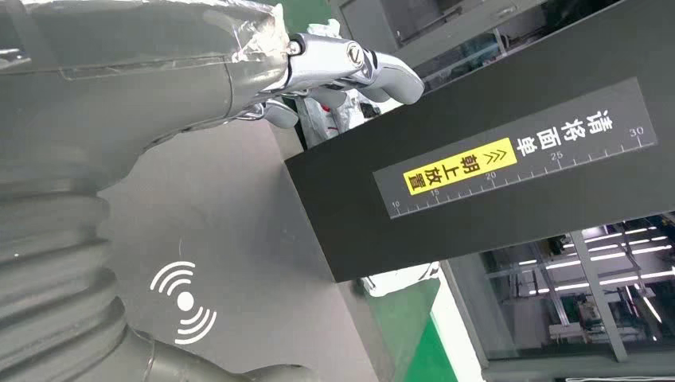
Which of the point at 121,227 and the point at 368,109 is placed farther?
the point at 368,109

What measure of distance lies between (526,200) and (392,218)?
11.5 cm

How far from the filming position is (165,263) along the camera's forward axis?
0.228 meters

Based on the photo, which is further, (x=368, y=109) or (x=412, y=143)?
(x=368, y=109)

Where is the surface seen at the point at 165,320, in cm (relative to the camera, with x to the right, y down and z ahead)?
(-11.0, 8.1, 21.7)

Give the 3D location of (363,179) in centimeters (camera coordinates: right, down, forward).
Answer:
(2.4, -1.3, 33.3)

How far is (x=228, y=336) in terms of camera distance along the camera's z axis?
0.828ft

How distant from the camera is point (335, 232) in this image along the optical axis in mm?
363

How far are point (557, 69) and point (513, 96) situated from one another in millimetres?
33

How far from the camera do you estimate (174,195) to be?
0.248 m

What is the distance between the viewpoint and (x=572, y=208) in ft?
0.852

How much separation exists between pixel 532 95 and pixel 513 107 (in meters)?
0.014

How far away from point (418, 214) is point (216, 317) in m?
0.188

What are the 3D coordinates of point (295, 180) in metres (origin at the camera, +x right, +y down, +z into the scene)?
(-0.045, -0.014, 0.370)

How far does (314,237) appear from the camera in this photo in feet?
1.225

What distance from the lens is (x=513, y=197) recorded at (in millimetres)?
276

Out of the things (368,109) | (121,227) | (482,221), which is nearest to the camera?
(121,227)

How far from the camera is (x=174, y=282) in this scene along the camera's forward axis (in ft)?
0.752

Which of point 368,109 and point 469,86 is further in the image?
point 368,109

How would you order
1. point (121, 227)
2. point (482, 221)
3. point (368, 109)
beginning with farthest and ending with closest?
point (368, 109), point (482, 221), point (121, 227)

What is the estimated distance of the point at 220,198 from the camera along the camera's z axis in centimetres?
28.2

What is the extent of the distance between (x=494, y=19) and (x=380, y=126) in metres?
1.928

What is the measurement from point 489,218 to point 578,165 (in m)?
0.075
